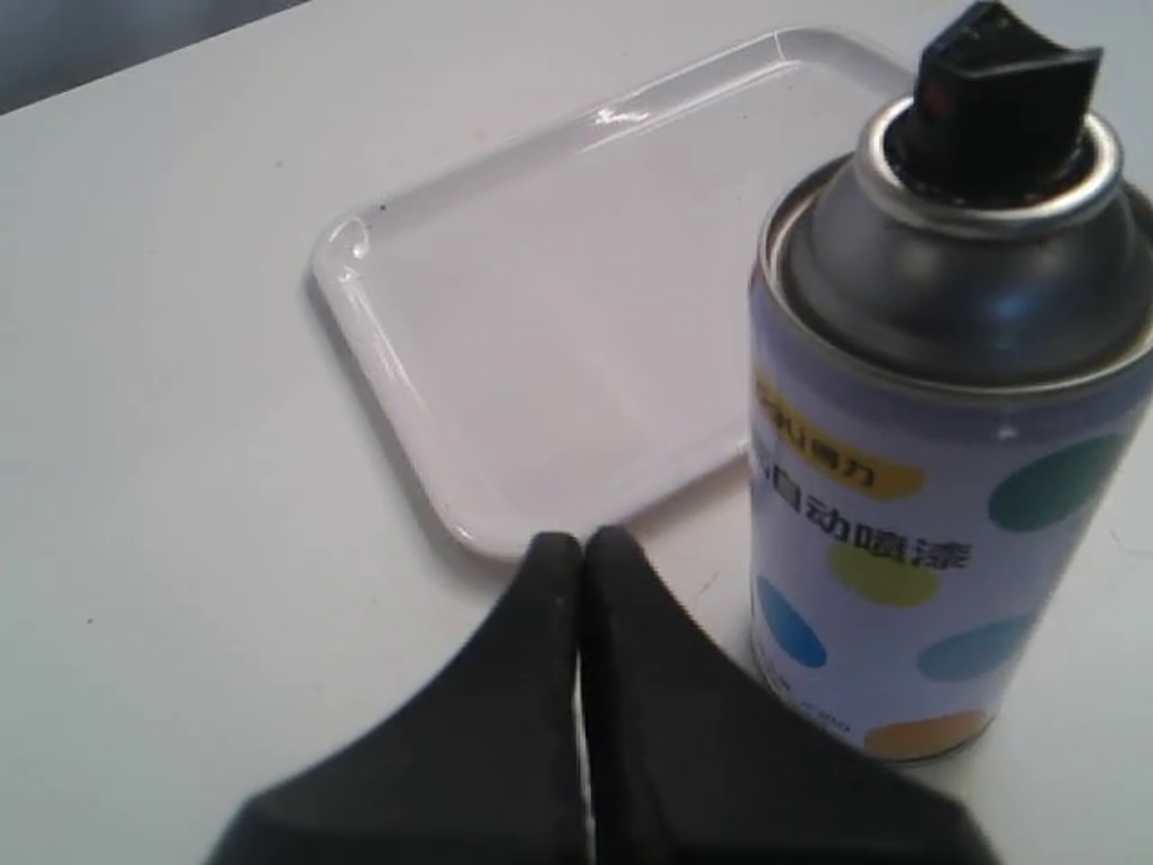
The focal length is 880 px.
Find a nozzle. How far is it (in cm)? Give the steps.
Location: (991, 136)
Edge pixels: (917, 79), (1092, 156)
Span in the image = √((1092 − 917)² + (156 − 79)²) = 191 px
Actual span ≈ 2.4 cm
Depth = focal length × actual span / span in the image = 880 × 2.4 / 191 = 11.1 cm
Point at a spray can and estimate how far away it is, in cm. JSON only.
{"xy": [950, 296], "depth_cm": 11.4}
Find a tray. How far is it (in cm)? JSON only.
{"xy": [537, 305], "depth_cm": 33.2}
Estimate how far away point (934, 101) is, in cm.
10.7
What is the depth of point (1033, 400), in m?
0.11
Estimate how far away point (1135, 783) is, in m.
0.20
